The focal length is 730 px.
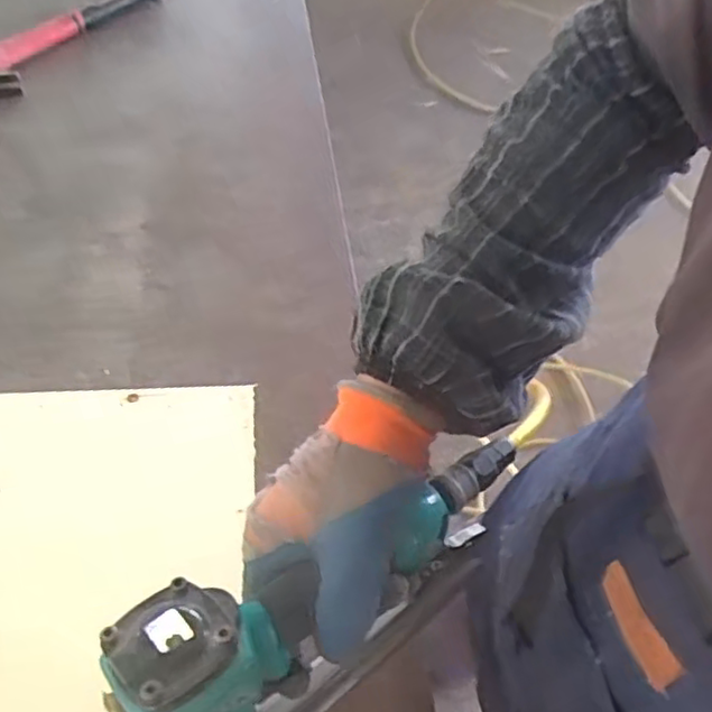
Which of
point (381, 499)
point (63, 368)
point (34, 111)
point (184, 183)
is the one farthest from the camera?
point (34, 111)

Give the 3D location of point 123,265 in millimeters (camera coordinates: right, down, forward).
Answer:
(-222, -87, 696)

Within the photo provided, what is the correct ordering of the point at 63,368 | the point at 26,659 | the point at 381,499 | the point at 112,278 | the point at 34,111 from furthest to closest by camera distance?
the point at 34,111
the point at 112,278
the point at 63,368
the point at 26,659
the point at 381,499

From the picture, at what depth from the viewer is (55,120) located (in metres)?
0.85

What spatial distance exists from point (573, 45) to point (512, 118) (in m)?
0.04

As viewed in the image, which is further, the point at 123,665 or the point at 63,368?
the point at 63,368

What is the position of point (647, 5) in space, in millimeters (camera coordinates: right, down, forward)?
(136, -164, 353)

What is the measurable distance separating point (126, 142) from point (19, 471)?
1.248ft

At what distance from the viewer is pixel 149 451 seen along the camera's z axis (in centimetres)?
55.4

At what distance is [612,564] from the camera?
380mm

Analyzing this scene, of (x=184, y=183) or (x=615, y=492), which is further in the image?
(x=184, y=183)

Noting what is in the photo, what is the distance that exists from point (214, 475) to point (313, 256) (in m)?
0.28

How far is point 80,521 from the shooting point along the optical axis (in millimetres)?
525

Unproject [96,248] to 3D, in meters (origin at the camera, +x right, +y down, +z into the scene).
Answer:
(-0.254, -0.105, 0.713)

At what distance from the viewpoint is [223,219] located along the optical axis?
73.3 centimetres

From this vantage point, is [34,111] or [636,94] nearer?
[636,94]

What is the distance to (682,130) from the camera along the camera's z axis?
388mm

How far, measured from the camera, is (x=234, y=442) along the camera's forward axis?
1.830 feet

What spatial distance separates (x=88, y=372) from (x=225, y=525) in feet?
0.65

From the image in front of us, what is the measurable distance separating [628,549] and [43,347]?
19.38 inches

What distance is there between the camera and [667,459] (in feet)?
1.06

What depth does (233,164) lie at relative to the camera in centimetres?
79.2

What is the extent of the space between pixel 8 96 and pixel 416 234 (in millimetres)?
1264
